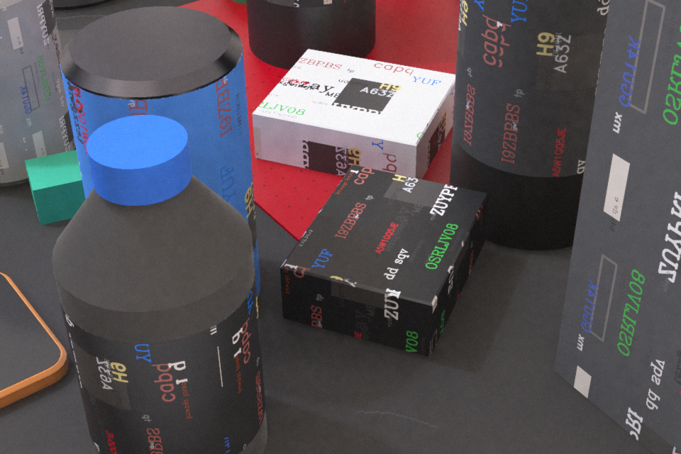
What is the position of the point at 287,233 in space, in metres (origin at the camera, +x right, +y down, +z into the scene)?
(-0.024, 0.003, 0.497)

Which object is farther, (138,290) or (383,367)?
(383,367)

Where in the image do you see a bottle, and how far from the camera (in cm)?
(160,301), 31.9 cm

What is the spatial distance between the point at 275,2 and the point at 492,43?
0.644 ft

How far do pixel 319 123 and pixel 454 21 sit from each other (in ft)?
0.60

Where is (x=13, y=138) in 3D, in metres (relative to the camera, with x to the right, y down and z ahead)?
(-0.156, -0.042, 0.510)

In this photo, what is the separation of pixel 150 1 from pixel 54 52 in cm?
19.6

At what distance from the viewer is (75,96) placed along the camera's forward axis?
1.234ft

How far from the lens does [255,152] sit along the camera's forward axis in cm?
54.1

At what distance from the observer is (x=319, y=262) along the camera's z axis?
43.1 centimetres

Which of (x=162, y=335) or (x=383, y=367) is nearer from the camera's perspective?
(x=162, y=335)

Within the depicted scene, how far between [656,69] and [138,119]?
15.7 cm

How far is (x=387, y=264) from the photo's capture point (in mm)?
430

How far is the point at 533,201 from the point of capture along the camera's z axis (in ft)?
1.53

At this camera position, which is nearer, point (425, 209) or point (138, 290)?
point (138, 290)

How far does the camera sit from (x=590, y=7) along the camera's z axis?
410 millimetres

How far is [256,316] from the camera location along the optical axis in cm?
35.8

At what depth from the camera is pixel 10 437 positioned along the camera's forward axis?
39.9 cm
